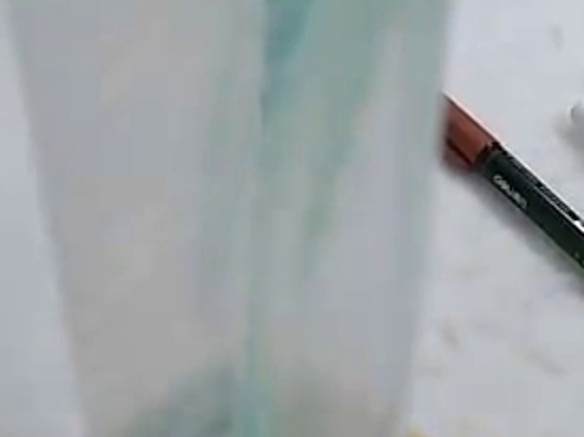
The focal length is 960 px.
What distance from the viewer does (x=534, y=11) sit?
36.0cm

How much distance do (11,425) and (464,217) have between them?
0.489ft

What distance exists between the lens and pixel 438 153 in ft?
1.027

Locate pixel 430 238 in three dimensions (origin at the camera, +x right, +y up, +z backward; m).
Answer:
(0.043, -0.006, -0.299)

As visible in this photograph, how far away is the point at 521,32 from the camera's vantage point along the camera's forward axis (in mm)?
354

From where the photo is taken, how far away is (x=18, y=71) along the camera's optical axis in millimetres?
369

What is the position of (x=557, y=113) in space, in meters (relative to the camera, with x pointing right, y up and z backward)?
(0.091, 0.036, -0.328)

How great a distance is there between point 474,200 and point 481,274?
0.029 metres

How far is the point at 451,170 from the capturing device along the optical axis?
316mm

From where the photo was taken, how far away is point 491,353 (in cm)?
27.2

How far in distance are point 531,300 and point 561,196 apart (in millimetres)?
42

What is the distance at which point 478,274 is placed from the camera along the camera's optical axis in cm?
28.9

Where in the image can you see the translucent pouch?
(219,189)

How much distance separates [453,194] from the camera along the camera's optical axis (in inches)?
12.18
